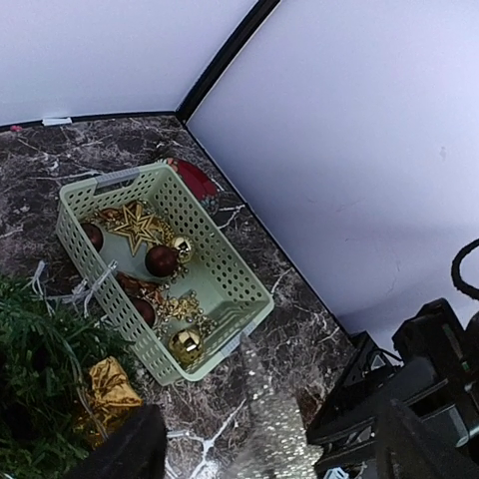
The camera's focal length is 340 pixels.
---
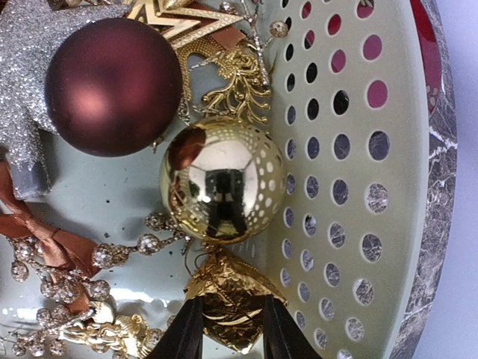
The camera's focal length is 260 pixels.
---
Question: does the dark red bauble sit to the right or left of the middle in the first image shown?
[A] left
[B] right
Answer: A

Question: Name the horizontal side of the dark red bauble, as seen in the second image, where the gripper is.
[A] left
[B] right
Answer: B

